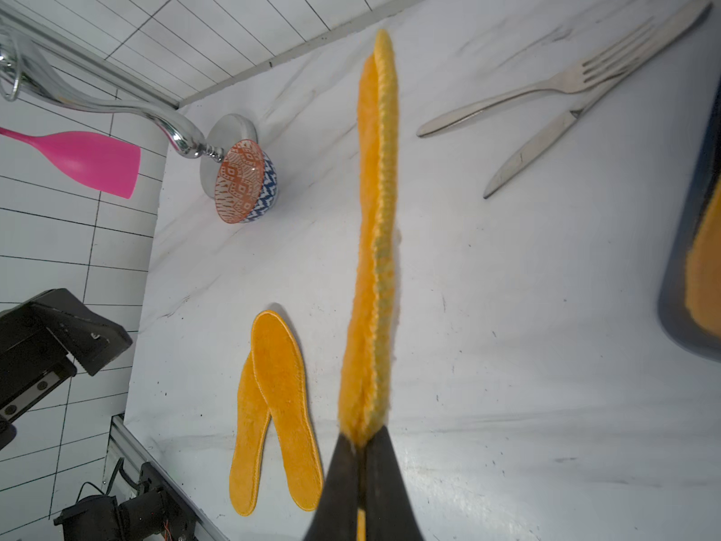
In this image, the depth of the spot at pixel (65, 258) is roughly 66.2cm.
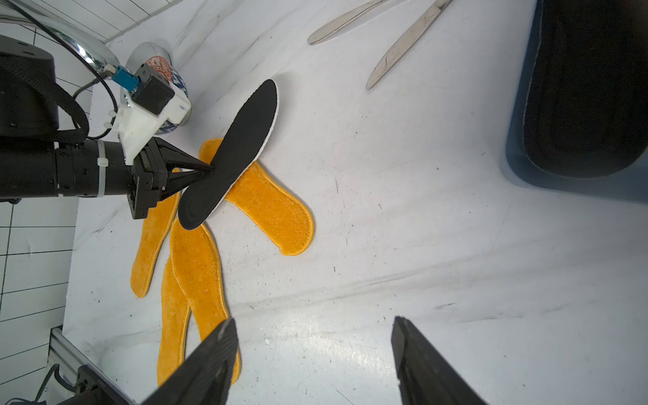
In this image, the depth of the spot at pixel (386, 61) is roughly 24.3cm.
